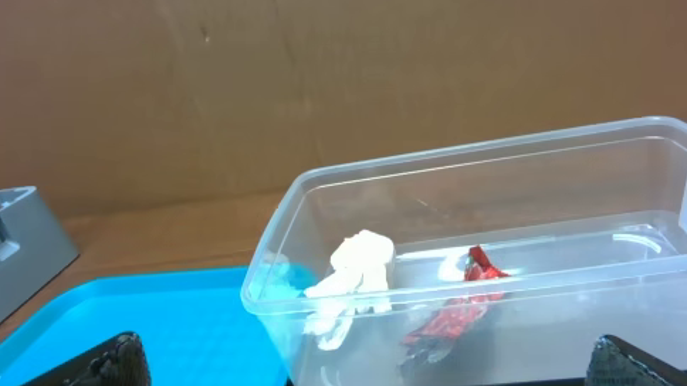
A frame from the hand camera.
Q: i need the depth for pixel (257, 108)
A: roughly 62.5 cm
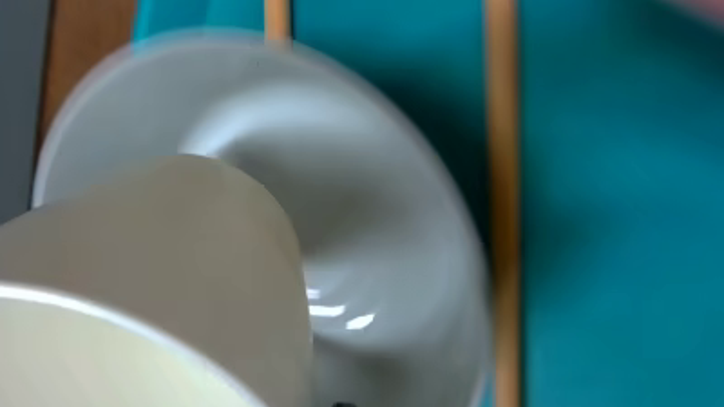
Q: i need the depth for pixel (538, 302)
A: roughly 15.7 cm
